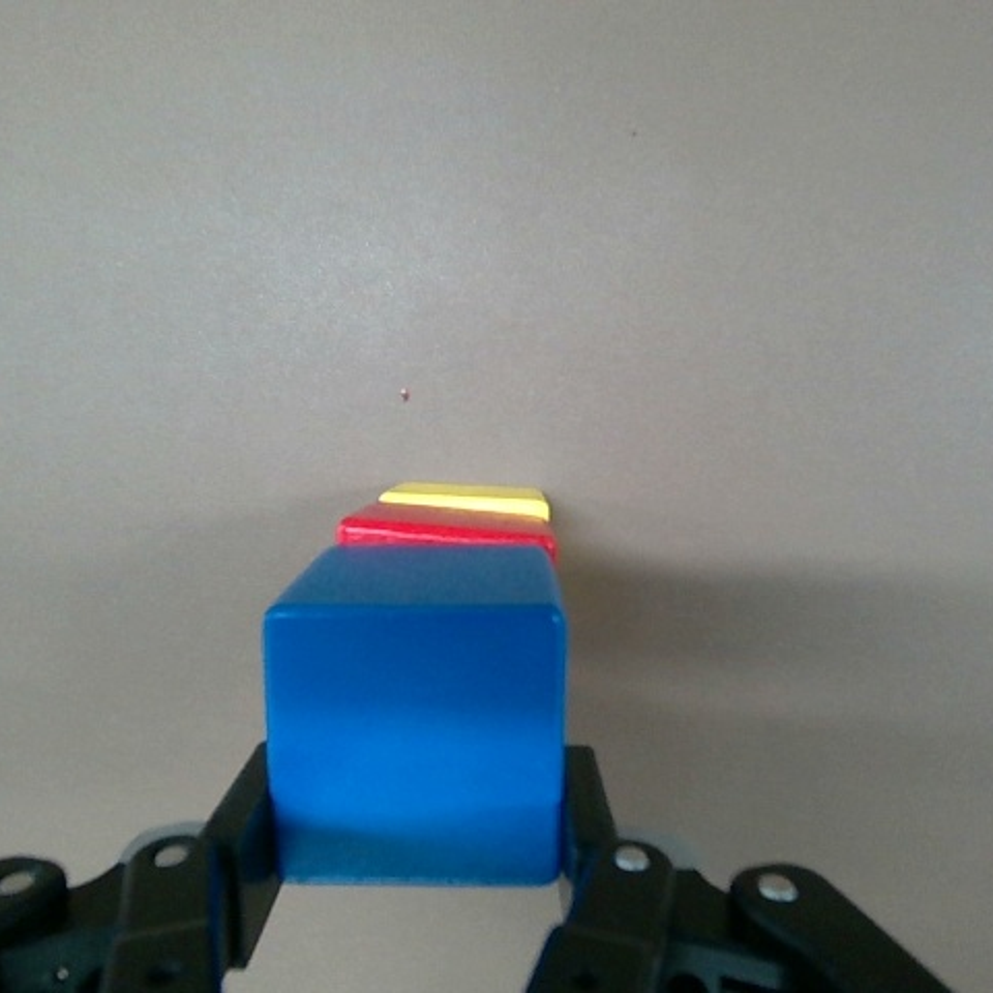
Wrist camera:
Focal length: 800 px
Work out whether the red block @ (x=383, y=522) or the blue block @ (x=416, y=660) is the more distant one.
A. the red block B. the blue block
A. the red block
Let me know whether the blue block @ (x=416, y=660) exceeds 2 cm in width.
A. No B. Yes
B. Yes
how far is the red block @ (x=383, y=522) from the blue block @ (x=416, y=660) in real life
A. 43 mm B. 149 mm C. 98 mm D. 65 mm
D. 65 mm
